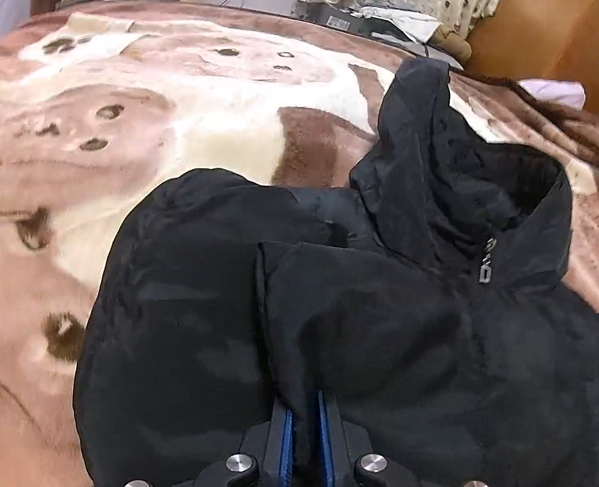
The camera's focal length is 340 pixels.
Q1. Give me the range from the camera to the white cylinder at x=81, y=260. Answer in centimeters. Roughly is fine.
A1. I don't see a white cylinder.

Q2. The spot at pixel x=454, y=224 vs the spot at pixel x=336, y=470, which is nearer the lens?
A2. It's the spot at pixel x=336, y=470.

